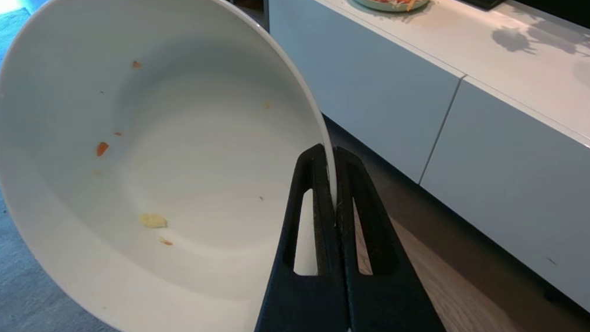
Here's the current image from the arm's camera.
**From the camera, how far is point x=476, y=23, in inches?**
31.9 inches

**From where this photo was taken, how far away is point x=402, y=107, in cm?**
81.6 centimetres

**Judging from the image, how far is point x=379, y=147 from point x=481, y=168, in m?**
0.268 metres

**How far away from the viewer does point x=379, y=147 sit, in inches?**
37.1 inches

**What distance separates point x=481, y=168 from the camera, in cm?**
72.8 centimetres

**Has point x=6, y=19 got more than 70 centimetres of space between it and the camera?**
Yep

